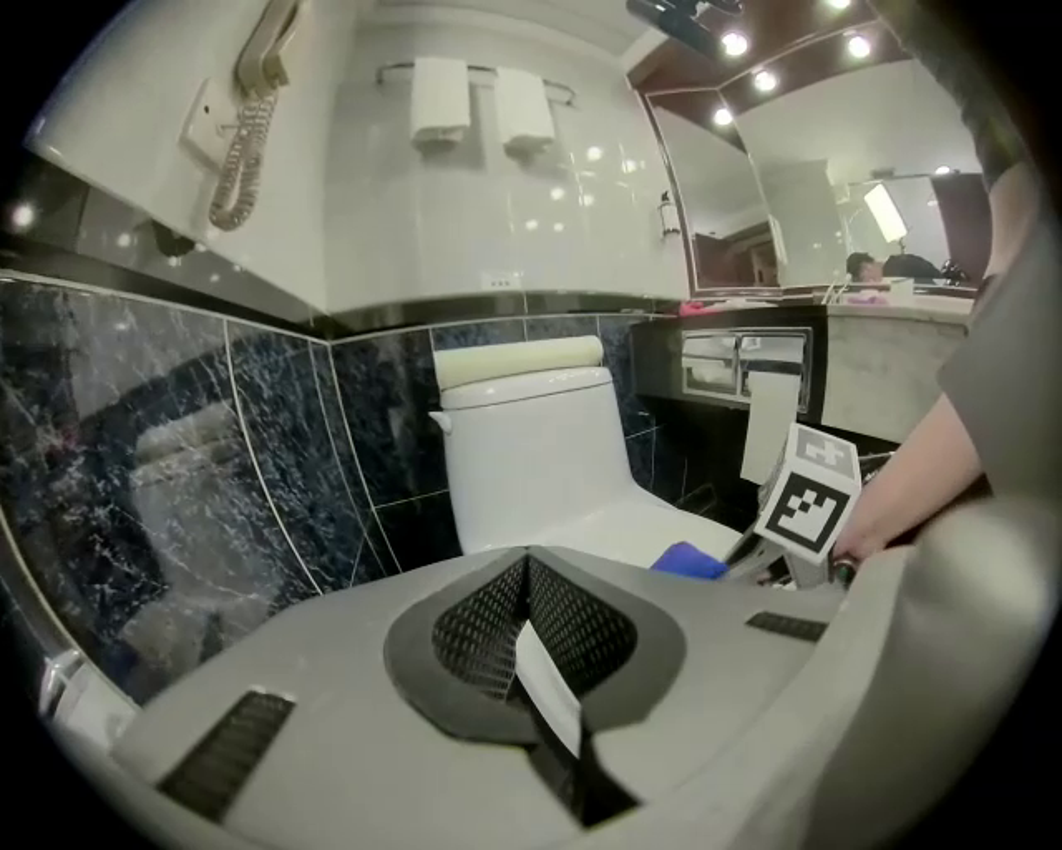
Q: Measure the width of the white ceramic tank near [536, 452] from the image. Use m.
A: It measures about 0.378 metres.
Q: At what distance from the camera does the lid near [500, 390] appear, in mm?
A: The camera is 429 millimetres from the lid near [500, 390].
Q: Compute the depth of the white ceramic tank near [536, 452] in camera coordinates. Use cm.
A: Looks like 45.4 centimetres.
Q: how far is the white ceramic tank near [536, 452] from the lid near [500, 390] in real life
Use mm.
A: The distance is about 129 millimetres.
